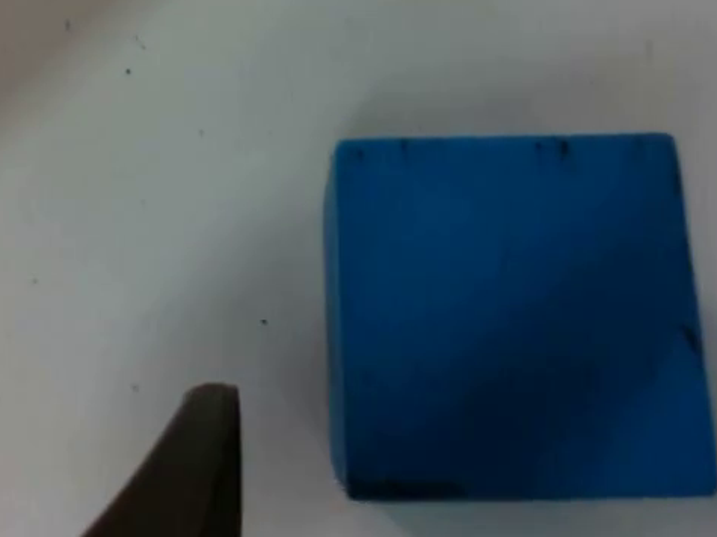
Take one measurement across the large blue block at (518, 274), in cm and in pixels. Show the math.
Real span ≈ 4.9 cm
Edge pixels: (516, 138), (523, 498)
Apparent span = √((523 - 516)² + (498 - 138)²) = 360 px
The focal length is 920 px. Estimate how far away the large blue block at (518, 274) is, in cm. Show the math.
Distance = focal length · real span / apparent span = 920 · 4.9 / 360 = 12.5 cm
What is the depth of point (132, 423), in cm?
17.2
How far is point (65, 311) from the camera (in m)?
0.176
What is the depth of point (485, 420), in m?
0.122
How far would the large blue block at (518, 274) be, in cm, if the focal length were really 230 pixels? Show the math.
Distance = focal length · real span / apparent span = 230 · 4.9 / 360 = 3.1 cm
